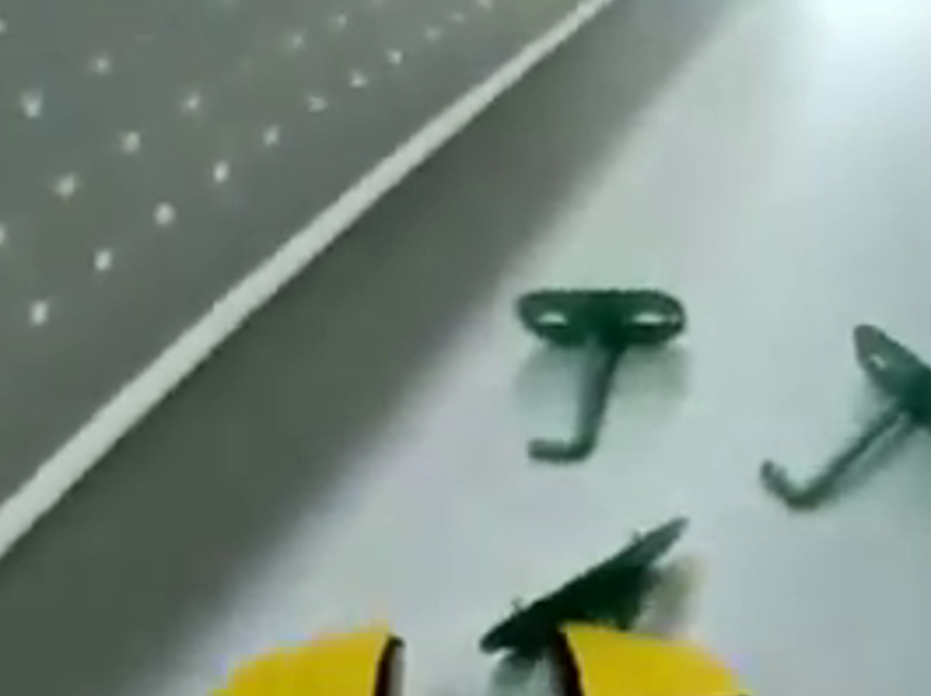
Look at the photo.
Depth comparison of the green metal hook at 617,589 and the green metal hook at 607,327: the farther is the green metal hook at 607,327.
